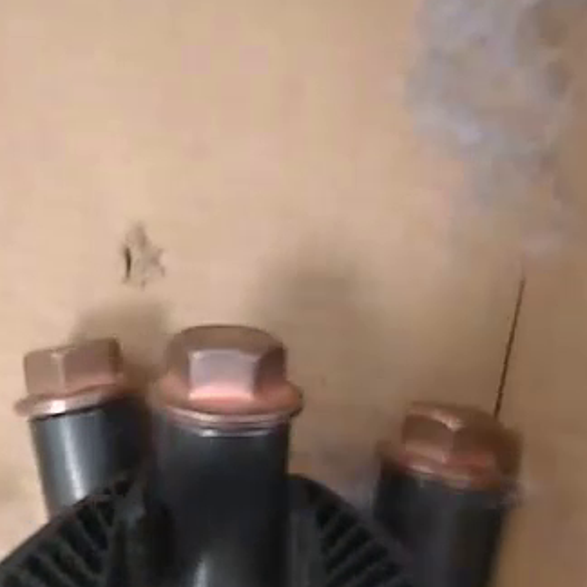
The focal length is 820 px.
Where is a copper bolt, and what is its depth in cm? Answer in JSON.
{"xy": [453, 444], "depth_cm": 14.2}
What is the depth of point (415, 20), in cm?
15.9
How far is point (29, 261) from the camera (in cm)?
16.7
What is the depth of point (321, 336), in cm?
16.6
